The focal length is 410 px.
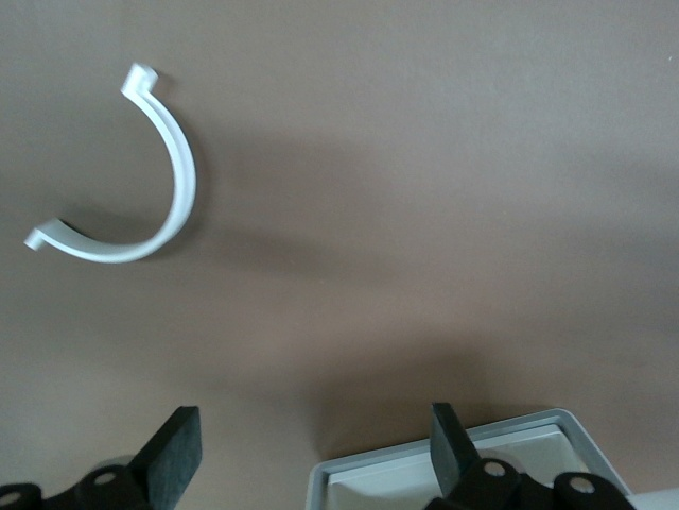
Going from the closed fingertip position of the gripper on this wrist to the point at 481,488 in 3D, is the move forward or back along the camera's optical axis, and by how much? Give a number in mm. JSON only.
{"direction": "back", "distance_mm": 66}

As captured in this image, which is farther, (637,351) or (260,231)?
(637,351)

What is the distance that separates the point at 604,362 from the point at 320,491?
0.316 meters

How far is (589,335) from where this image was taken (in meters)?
0.396

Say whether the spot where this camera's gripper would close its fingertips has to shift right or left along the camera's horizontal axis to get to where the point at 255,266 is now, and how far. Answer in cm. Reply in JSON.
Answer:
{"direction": "left", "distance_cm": 7.2}

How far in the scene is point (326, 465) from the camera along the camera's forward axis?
45.3 centimetres

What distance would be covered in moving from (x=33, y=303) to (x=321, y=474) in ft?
1.136

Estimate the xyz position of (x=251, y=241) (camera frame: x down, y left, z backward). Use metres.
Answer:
(-0.016, 0.083, -0.377)

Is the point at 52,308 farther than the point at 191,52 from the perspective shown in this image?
Yes

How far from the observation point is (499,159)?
0.343 m

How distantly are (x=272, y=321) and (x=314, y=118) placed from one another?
19.4 centimetres

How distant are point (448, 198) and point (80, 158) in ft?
1.058

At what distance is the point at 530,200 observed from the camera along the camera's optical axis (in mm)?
354

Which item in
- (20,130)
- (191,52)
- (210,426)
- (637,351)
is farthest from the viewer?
(210,426)

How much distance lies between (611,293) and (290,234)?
0.304 meters

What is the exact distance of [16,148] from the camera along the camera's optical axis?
0.354m

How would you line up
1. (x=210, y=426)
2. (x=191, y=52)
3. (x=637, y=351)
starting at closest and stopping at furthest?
(x=191, y=52)
(x=637, y=351)
(x=210, y=426)

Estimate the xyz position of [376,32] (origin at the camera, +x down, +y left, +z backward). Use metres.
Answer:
(-0.174, -0.026, -0.314)

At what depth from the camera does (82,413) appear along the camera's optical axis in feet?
1.492

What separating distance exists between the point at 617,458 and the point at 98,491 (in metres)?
0.526

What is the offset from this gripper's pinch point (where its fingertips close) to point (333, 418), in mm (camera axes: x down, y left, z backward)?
(109, 0, -279)

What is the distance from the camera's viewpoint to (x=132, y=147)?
35.1 centimetres

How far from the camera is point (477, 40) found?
0.313 metres

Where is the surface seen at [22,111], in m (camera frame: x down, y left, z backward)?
(-0.125, 0.269, -0.343)

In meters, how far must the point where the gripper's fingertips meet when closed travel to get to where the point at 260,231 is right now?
0.235

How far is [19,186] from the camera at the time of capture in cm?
36.6

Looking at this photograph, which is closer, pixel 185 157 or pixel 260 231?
pixel 185 157
